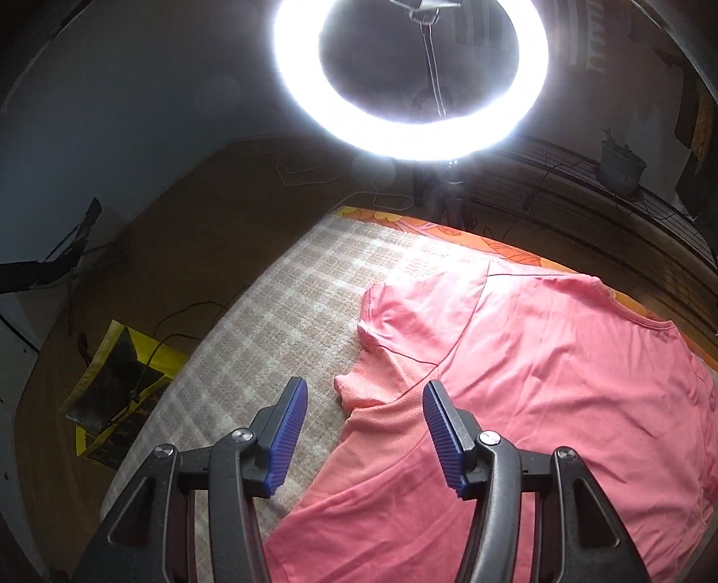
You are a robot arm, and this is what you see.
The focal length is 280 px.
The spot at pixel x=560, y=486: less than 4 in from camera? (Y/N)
Y.
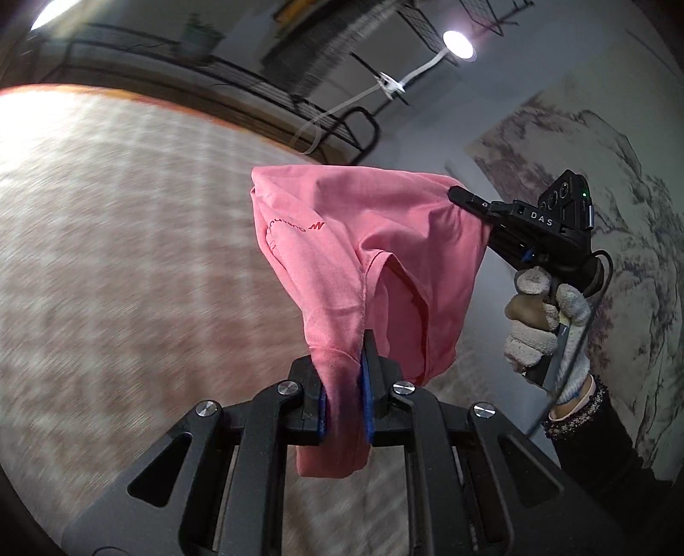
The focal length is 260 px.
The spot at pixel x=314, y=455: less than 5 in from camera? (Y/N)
Y.
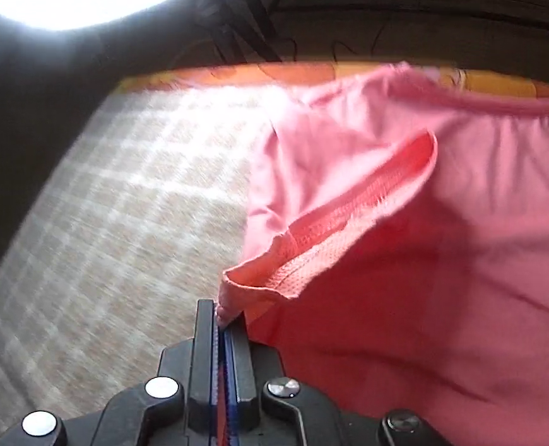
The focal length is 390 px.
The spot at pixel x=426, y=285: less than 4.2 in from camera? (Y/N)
N.
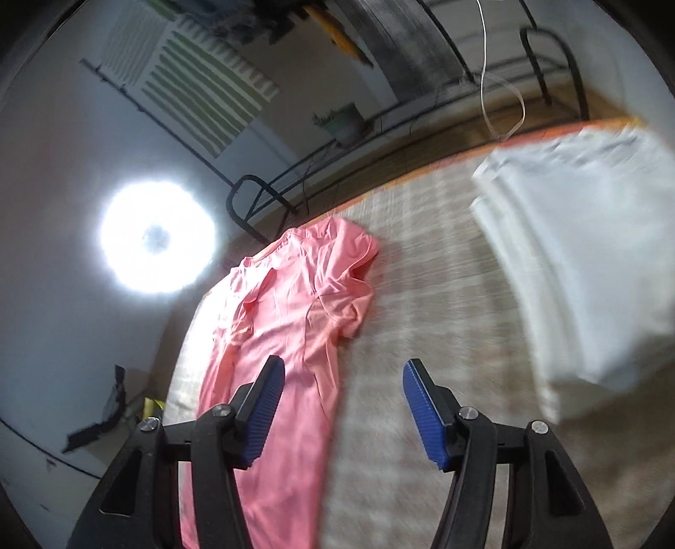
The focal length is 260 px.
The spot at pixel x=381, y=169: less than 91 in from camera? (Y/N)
Y.
